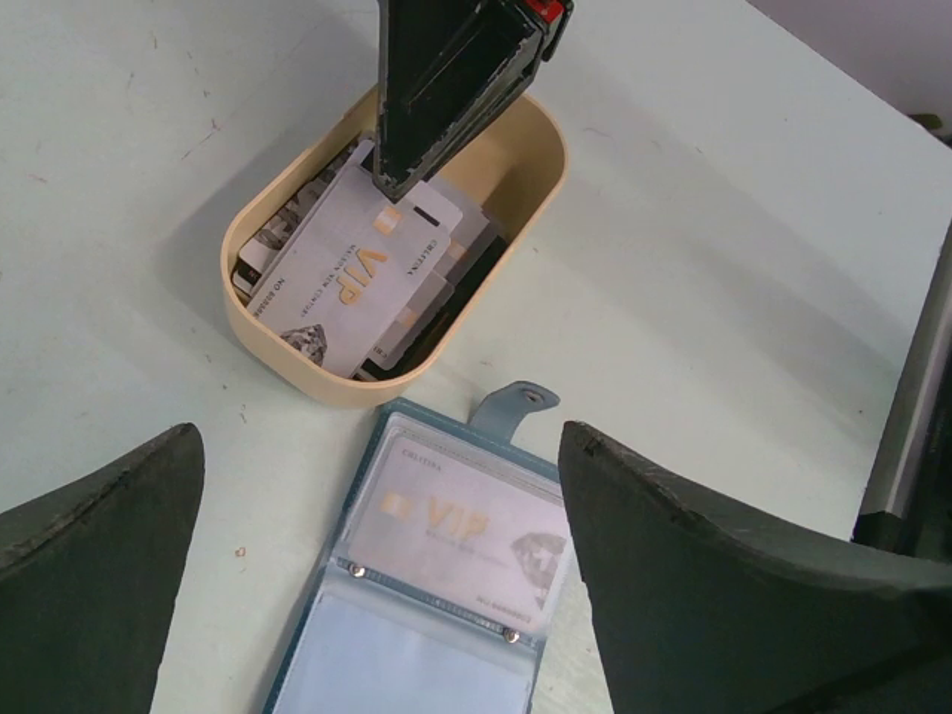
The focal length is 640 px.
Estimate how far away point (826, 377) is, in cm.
36.5
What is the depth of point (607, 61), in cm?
41.1
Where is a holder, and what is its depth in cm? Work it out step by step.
Pixel: (377, 438)
Edge pixels: (337, 526), (556, 604)
Span in the image = sqrt((556 - 337)^2 + (604 - 526)^2) = 232 px
True span ≈ 9.7 cm
Depth = focal length * true span / span in the image = 640 * 9.7 / 232 = 26.8 cm
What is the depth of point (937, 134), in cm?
52.6
